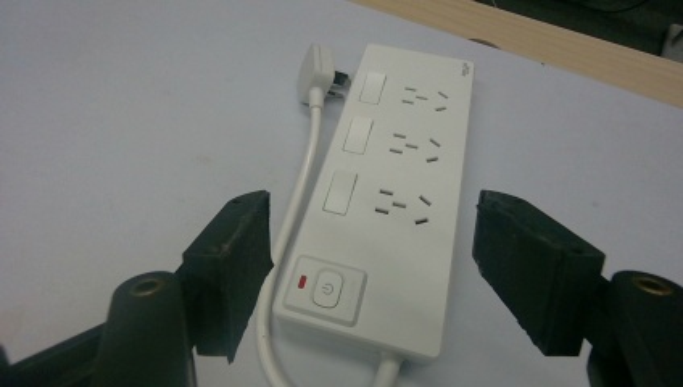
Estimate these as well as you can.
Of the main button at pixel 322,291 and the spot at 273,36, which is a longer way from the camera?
The spot at 273,36
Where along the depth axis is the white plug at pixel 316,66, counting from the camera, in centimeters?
~25 cm
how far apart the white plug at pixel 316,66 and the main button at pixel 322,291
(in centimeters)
~16 cm
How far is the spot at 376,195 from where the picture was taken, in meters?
~0.21 m
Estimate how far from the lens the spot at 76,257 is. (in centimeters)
~22 cm
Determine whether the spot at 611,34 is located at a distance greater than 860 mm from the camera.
Yes
